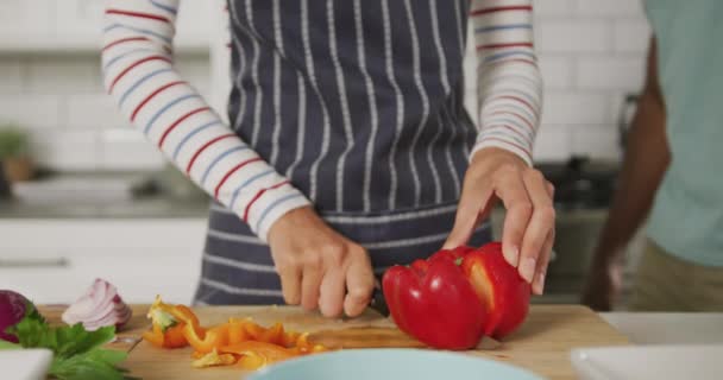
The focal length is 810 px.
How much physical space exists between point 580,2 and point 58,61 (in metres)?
1.53

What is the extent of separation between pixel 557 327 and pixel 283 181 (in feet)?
1.02

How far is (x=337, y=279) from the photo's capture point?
75 cm

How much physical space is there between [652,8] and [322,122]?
0.62 m

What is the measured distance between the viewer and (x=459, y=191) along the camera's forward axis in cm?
96

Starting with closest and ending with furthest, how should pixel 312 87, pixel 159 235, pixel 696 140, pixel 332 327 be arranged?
pixel 332 327 → pixel 312 87 → pixel 696 140 → pixel 159 235

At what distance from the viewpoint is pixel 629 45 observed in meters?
2.26

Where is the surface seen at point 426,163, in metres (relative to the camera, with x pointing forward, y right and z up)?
(0.95, 0.08, 0.03)

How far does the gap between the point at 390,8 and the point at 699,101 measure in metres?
0.50

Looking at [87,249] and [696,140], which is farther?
[87,249]

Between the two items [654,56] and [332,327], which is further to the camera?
[654,56]

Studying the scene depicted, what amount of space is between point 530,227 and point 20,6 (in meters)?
1.79

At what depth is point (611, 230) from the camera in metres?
1.38

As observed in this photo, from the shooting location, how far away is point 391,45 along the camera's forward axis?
3.07 ft

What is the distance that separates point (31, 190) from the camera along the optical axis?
1.98 m

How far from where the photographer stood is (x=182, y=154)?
82 cm

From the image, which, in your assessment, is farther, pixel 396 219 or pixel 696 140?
pixel 696 140

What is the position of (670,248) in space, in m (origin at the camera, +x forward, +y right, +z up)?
(1.20, 0.46, -0.09)

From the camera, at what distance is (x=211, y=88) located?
95.2 inches

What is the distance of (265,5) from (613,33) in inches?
62.7

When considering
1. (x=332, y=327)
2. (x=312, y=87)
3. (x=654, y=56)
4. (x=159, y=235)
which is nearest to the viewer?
(x=332, y=327)

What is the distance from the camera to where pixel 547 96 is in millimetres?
2250

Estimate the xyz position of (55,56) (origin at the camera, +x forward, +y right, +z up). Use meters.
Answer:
(2.41, -0.91, 0.40)
